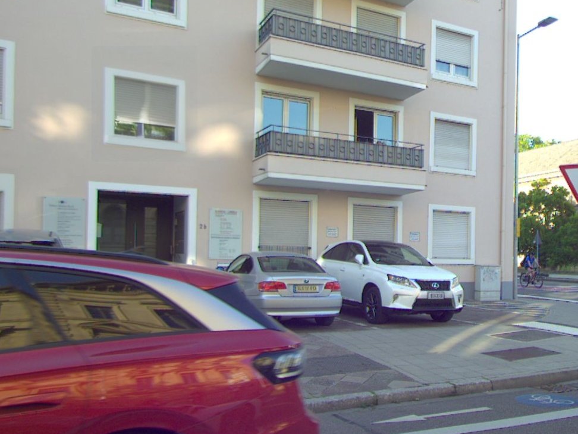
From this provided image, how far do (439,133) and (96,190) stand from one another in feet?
31.5

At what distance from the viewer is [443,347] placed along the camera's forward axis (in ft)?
28.5

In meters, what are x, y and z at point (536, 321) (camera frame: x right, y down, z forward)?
(5.09, 2.06, 11.34)

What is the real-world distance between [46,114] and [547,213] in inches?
1892

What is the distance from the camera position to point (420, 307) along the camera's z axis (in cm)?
1127

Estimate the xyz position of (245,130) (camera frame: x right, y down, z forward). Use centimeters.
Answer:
(-102, -207, 1527)

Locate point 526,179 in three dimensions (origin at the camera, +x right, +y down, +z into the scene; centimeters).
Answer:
(2612, -412, 6154)

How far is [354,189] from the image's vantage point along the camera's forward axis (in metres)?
16.3

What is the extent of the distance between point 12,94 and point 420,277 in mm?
9254

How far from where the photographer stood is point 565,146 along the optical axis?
6168 cm

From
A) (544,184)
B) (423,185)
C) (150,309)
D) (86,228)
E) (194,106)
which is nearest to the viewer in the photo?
(150,309)

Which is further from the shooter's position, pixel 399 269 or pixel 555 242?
pixel 555 242

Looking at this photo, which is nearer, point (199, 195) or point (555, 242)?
point (199, 195)

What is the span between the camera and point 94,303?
9.18 feet

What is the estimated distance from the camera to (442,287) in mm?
11217

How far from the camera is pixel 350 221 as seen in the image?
53.4ft

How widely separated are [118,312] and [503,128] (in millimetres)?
17567

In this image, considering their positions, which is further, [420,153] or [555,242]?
[555,242]

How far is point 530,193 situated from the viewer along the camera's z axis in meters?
51.8

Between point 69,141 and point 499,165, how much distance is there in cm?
1209

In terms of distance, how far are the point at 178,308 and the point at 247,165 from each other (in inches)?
476

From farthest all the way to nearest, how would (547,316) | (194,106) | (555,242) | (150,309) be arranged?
(555,242) → (194,106) → (547,316) → (150,309)

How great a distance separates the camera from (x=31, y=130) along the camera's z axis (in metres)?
13.7
